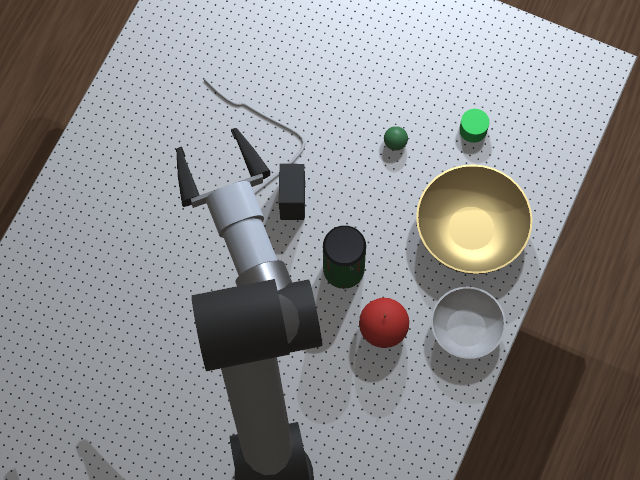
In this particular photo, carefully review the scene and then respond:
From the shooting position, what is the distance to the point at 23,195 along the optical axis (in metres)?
3.014

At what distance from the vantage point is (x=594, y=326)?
2904 millimetres

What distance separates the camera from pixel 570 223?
9.782 feet

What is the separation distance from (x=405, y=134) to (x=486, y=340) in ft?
1.185

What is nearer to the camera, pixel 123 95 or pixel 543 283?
pixel 123 95

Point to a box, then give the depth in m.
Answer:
[292, 191], 2.127 m

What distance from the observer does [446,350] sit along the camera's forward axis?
2.084 metres

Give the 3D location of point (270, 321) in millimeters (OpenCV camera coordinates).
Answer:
(-56, 92, 1525)

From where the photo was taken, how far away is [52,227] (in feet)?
7.197

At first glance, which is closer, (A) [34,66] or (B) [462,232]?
(B) [462,232]

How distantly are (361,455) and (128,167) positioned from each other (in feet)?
1.991

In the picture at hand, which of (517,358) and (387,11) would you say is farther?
(517,358)

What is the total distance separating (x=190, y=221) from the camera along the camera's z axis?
2195 mm

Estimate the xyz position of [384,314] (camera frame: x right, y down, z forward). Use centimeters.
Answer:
(9.8, 11.3, 205.6)

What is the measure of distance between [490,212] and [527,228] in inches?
2.94

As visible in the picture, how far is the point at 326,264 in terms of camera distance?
6.830 feet

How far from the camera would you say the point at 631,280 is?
9.638 ft

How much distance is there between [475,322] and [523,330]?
0.798m
